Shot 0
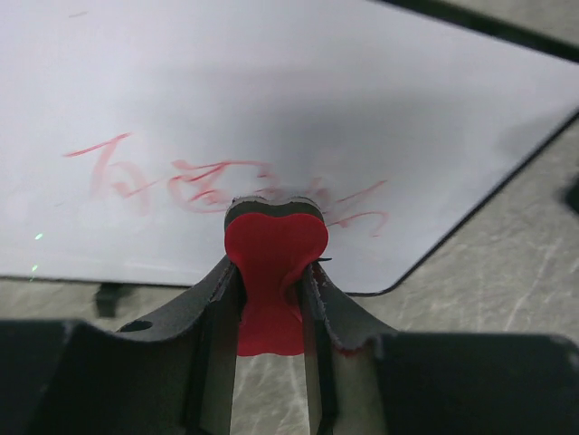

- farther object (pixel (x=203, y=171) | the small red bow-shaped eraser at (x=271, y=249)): Pixel (x=203, y=171).
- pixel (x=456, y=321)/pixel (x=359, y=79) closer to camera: Pixel (x=359, y=79).
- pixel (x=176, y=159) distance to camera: 0.159 m.
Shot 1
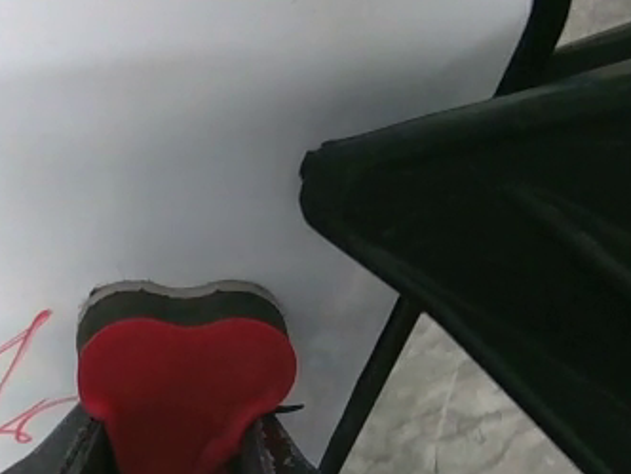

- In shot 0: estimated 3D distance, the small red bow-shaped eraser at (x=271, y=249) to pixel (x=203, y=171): 0.062 m.
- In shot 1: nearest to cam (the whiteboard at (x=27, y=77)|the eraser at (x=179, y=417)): The whiteboard.
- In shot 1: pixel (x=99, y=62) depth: 0.100 m.
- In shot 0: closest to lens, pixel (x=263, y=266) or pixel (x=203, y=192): Pixel (x=263, y=266).
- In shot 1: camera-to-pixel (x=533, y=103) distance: 0.096 m.
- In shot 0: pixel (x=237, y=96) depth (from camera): 0.138 m.
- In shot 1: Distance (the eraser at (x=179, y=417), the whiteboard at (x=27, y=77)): 0.060 m.
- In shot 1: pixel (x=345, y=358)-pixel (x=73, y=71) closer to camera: Pixel (x=73, y=71).
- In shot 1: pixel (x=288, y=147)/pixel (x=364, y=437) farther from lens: Pixel (x=364, y=437).
